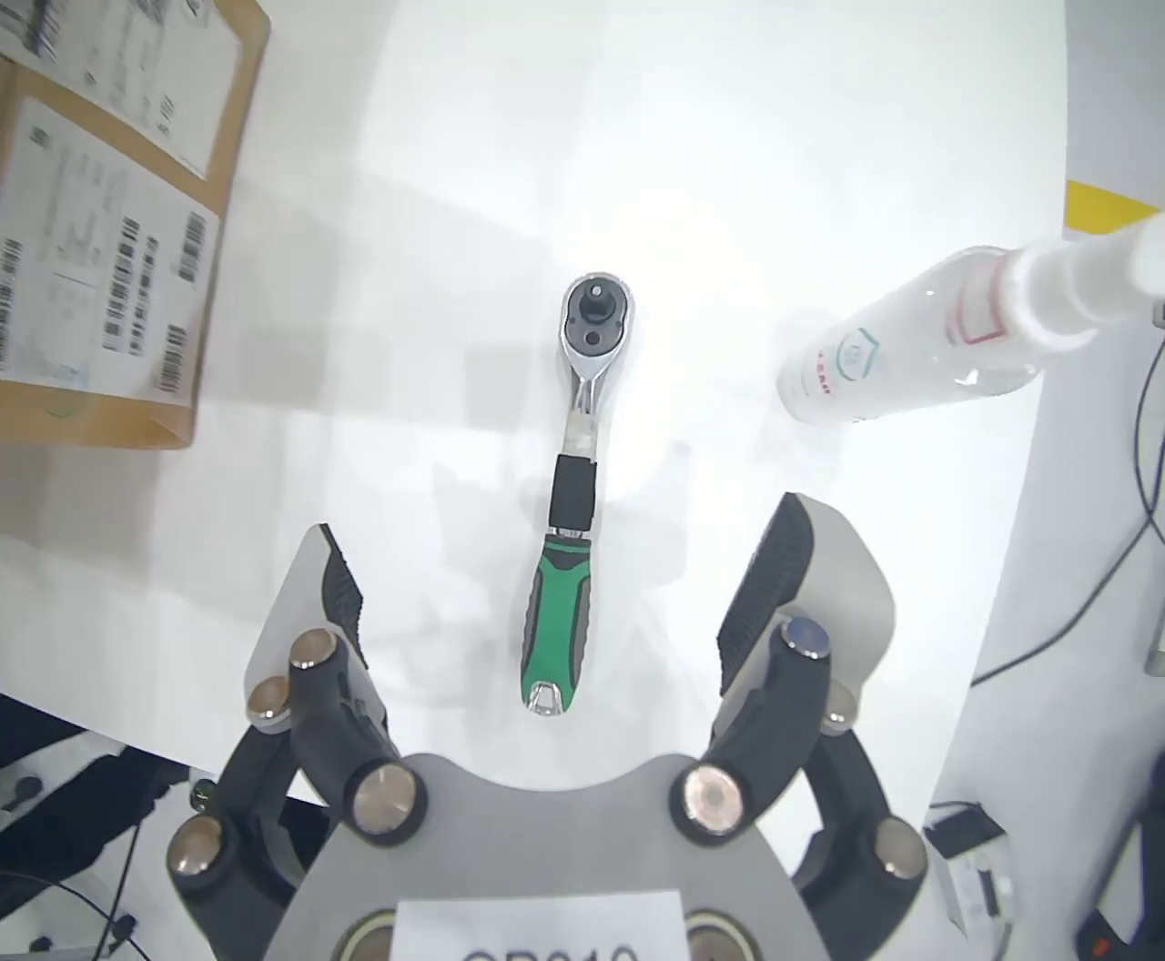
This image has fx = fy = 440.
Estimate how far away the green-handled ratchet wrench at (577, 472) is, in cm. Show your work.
Real span: about 20.1 cm
Edge pixels: (550, 715), (601, 273)
Span in the image = sqrt((601 - 550)^2 + (715 - 273)^2) = 445 px
Depth = focal length * real span / span in the image = 440 * 20.1 / 445 = 19.9 cm
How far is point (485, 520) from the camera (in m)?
0.222
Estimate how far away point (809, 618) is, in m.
0.083
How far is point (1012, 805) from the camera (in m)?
0.783
